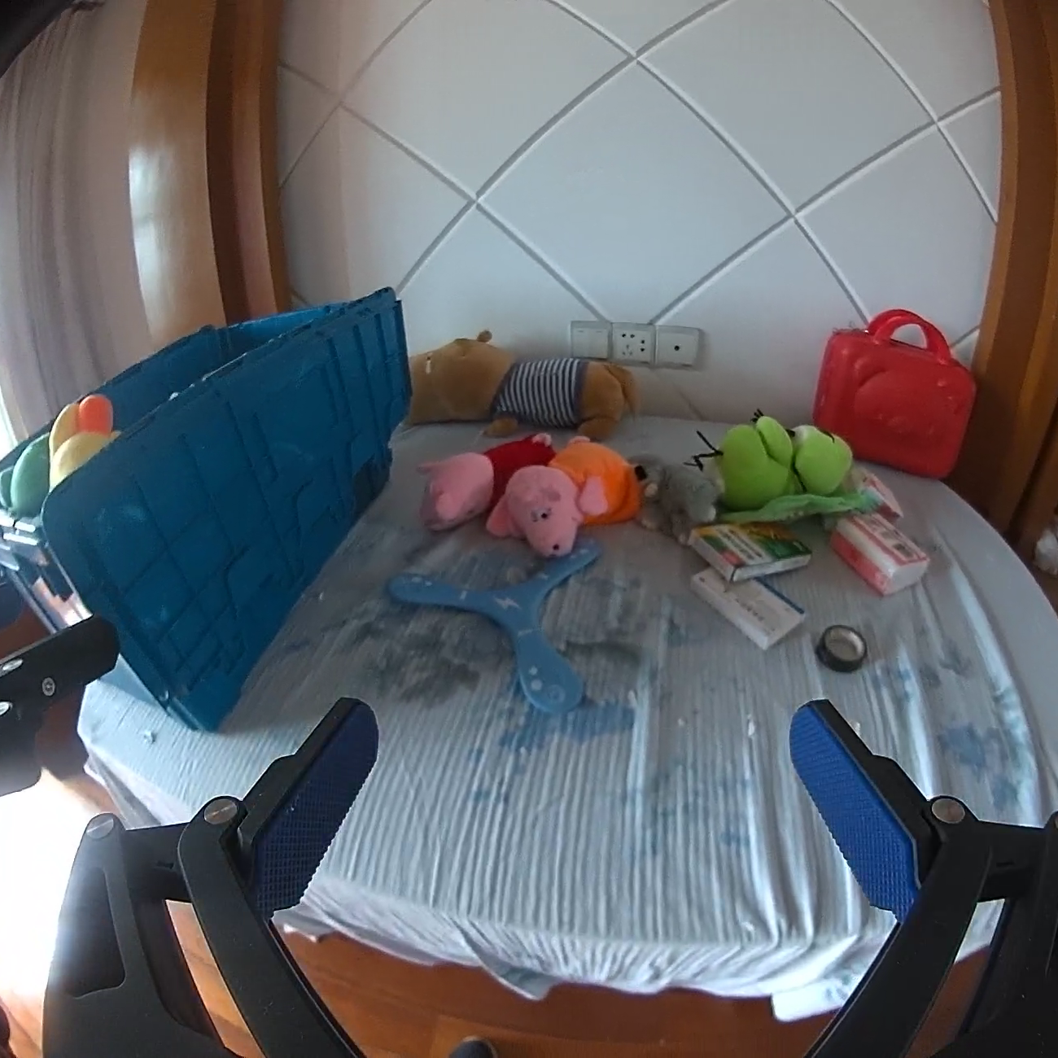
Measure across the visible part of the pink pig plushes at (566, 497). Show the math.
Physical size ≈ 19.4 cm
Edge pixels: (498, 535), (629, 463)
Size in the image = √((629 − 498)² + (535 − 463)²) = 149 px
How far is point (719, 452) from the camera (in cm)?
62.5
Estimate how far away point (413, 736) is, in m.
0.413
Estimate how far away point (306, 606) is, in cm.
53.7
